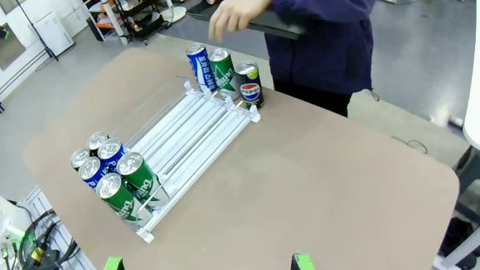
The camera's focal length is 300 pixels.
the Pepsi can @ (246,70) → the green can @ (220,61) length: 0.069 m.
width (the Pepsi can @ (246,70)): 0.047 m.
